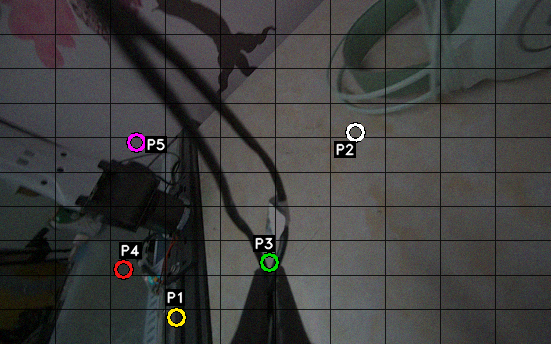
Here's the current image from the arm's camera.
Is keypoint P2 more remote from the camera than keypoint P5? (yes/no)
No
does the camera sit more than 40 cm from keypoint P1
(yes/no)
No
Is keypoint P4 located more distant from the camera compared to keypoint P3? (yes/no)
Yes
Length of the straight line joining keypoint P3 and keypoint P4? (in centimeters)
Approximately 37.3 cm
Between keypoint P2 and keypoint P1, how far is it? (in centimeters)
Approximately 33.3 cm
